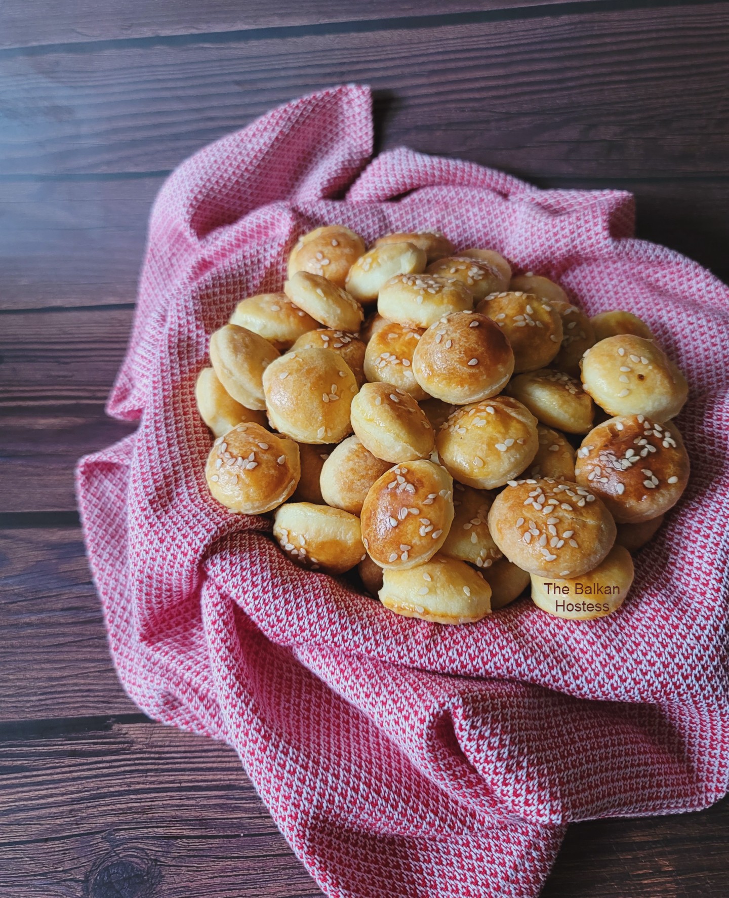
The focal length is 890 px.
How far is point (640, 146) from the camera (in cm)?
48.9
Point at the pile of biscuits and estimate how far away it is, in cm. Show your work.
Pixel: (443, 426)
Edge pixels: (210, 355), (677, 498)
Apparent size = √((677 - 210)² + (498 - 355)²) = 488 px
Physical size ≈ 19.9 cm
Depth = focal length × physical size / apparent size = 890 × 19.9 / 488 = 36.3 cm
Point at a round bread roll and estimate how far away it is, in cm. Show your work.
Pixel: (551, 527)
Edge pixels: (489, 512), (613, 542)
Apparent size = √((613 - 489)² + (542 - 512)²) = 128 px
Physical size ≈ 4.8 cm
Depth = focal length × physical size / apparent size = 890 × 4.8 / 128 = 33.4 cm
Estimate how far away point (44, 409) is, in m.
0.48
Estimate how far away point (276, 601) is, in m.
0.35
